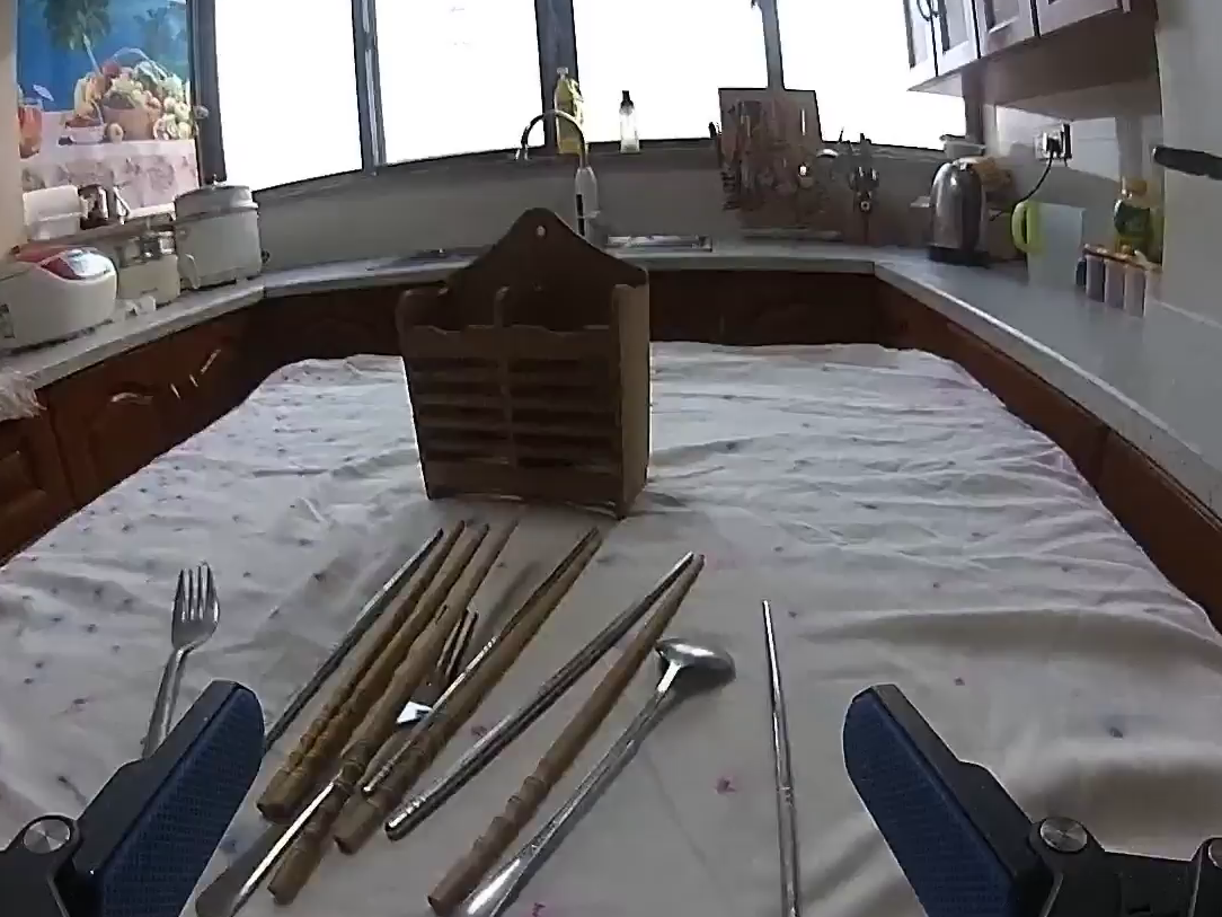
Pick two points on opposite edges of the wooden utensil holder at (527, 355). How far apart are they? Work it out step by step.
True span ≈ 19.0 cm
Edge pixels: (523, 215), (523, 499)
Span in the image = 499 − 215 = 284 px
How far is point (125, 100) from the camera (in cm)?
171.7
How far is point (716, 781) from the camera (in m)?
0.23
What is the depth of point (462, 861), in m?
0.20
